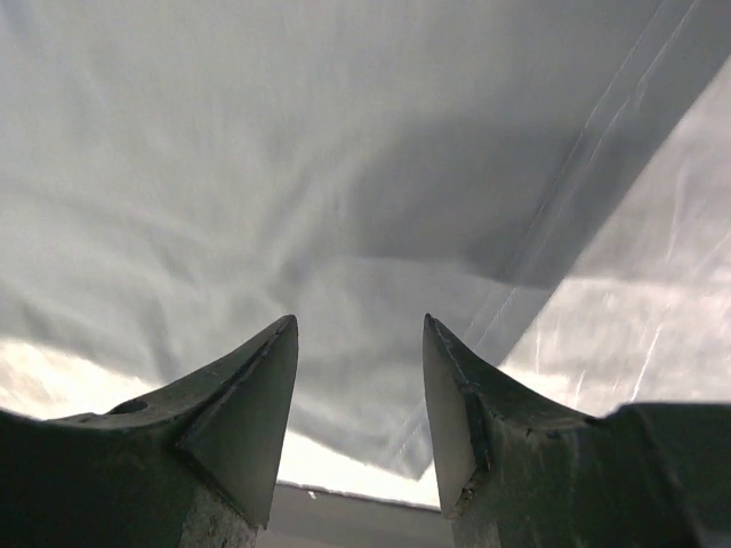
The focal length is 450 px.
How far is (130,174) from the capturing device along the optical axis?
0.172 m

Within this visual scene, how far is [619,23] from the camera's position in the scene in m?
0.116

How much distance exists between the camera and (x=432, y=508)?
0.283 meters

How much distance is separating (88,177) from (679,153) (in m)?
0.209

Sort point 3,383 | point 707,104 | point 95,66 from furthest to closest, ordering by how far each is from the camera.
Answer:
point 3,383
point 95,66
point 707,104

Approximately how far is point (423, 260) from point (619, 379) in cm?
10.1

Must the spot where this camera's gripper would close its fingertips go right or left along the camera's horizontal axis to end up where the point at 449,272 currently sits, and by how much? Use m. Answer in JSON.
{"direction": "right", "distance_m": 0.034}

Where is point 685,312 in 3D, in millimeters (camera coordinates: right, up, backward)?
(115, -15, -164)

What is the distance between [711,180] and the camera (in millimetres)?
135

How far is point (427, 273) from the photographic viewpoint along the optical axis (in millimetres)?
175

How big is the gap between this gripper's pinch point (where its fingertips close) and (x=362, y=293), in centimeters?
3.9

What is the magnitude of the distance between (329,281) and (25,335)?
0.192 metres

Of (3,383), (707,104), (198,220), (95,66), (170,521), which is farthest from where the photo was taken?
(3,383)

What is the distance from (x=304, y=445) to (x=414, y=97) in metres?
0.210

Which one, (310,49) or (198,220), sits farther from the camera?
(198,220)

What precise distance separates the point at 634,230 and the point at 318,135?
0.110 metres

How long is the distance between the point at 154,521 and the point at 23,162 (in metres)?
0.178

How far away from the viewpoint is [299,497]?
0.302 m

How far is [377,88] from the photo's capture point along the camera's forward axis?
137 millimetres

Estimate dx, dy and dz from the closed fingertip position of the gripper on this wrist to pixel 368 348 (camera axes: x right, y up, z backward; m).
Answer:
(0.002, -0.017, -0.056)

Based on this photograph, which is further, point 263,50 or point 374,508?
point 374,508

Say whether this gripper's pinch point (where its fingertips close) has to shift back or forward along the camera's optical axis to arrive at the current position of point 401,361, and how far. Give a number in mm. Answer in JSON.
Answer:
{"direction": "forward", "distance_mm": 58}

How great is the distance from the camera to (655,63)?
0.120 metres

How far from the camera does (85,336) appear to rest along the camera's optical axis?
0.240m

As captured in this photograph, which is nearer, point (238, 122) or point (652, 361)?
point (238, 122)

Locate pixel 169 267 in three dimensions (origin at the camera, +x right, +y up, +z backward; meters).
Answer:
(-0.091, 0.002, -0.197)

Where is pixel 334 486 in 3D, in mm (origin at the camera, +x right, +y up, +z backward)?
(-26, -139, -289)
